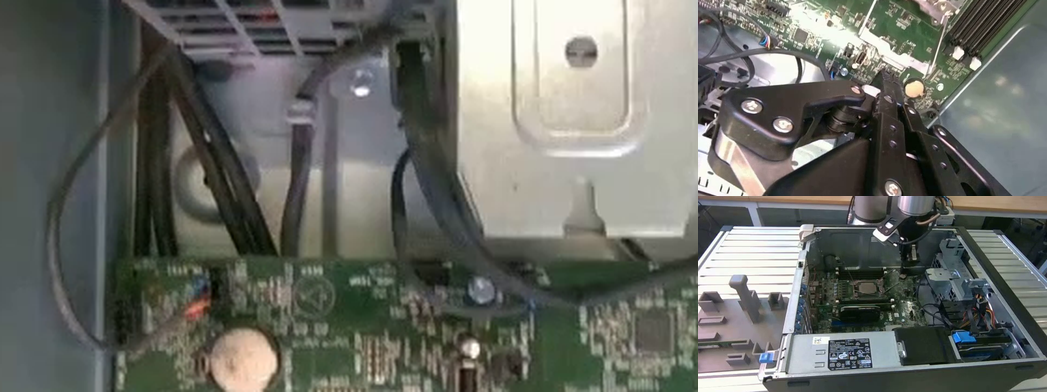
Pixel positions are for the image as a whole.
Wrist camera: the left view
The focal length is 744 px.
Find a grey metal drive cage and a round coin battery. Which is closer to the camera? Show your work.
Grey metal drive cage: pixel (581, 41), depth ≈ 14.4 cm
Round coin battery: pixel (241, 364), depth ≈ 21.6 cm
Comparison: 14.4 < 21.6
Answer: grey metal drive cage
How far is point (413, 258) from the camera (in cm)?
22.3
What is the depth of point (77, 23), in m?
0.200
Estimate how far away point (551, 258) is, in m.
0.228
